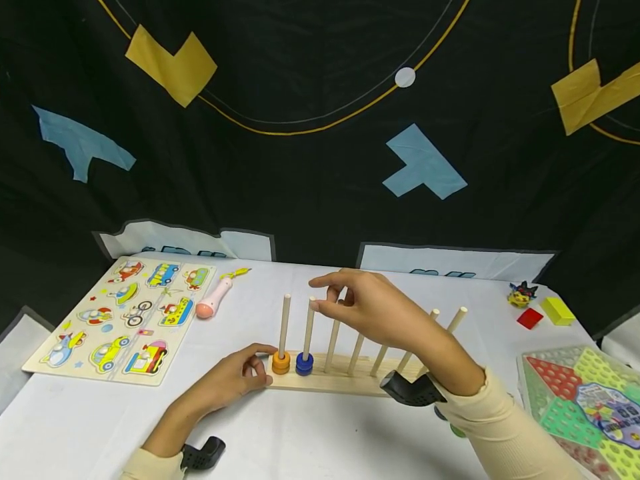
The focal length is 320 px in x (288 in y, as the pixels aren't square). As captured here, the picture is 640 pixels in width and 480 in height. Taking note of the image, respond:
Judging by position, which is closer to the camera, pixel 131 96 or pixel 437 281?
pixel 131 96

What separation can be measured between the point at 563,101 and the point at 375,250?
0.416 meters

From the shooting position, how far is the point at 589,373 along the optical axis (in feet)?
1.897

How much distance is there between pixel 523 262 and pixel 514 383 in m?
0.299

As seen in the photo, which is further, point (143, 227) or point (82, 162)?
point (143, 227)

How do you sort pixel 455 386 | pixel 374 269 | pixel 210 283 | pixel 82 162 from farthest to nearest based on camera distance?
pixel 374 269, pixel 210 283, pixel 82 162, pixel 455 386

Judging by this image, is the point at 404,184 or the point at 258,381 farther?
the point at 404,184

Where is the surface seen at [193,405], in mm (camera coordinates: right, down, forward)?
(-158, 232, 402)

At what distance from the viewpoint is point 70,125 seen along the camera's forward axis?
0.490 metres

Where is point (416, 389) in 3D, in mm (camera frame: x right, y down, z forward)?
(102, 177, 347)

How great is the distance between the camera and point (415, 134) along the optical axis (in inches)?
20.26

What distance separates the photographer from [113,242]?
67.1cm

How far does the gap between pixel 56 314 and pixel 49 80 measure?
0.430m

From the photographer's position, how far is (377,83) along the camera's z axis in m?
0.457

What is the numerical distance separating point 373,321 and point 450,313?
1.407 ft

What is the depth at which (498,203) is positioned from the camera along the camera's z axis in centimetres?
61.3

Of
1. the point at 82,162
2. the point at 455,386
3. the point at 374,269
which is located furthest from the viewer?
the point at 374,269

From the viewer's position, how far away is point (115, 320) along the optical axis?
0.588 metres

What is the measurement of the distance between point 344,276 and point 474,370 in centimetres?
16.2

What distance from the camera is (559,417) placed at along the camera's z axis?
517 millimetres

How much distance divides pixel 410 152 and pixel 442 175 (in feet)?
0.259

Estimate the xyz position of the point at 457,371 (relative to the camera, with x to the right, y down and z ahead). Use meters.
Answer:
(0.129, 0.138, 0.307)

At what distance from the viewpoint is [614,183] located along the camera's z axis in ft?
1.870
